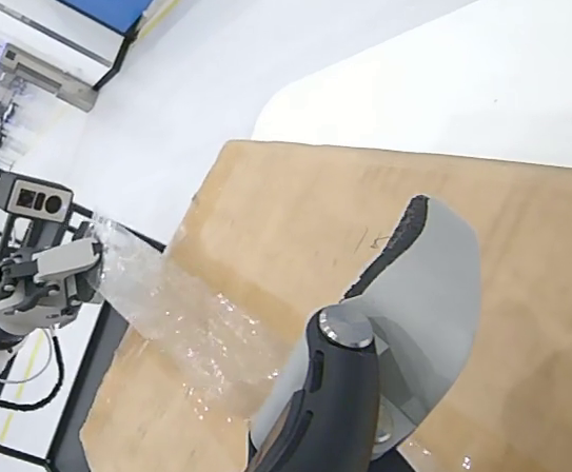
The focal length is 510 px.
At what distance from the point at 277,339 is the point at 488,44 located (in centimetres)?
32.0

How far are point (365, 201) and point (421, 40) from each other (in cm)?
32.4

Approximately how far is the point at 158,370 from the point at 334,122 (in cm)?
34.8

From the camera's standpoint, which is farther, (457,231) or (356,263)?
(356,263)

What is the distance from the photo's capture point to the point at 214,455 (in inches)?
9.81

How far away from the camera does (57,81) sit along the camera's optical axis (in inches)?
175.92

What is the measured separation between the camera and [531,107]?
396 millimetres

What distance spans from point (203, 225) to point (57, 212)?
0.593 feet

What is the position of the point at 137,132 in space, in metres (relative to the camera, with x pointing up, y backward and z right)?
(0.702, -3.375, -1.025)

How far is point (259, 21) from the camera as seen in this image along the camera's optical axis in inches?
97.66

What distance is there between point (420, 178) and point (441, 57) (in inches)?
11.72

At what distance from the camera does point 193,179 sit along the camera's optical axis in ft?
7.92

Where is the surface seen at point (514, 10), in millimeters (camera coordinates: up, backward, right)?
(174, -435, 173)

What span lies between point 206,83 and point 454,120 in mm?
2472

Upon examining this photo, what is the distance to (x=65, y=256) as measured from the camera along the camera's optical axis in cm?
34.4

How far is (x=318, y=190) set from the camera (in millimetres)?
268

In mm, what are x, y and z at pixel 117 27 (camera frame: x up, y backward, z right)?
(2000, -4531, -1592)

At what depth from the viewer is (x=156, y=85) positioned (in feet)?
11.24

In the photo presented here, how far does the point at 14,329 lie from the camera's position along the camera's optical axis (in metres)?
0.39
